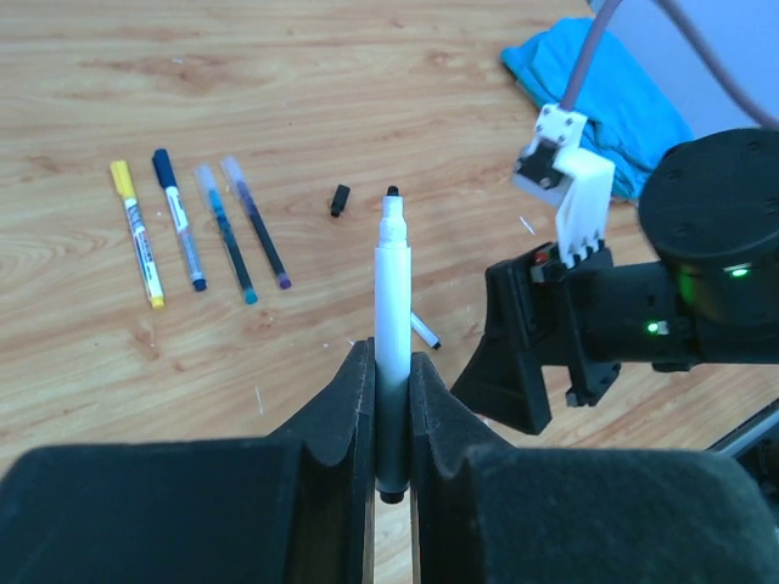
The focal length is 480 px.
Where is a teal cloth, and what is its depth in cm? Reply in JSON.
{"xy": [633, 85], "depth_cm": 67.6}
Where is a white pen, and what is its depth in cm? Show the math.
Location: (392, 274)
Edges: (393, 186), (393, 503)
Apparent span = 503 - 186 = 317 px
Real span ≈ 7.8 cm
Depth = focal length · real span / apparent span = 480 · 7.8 / 317 = 11.8 cm
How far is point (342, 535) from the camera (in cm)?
6.6
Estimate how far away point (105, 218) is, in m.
0.392
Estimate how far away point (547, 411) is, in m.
0.277
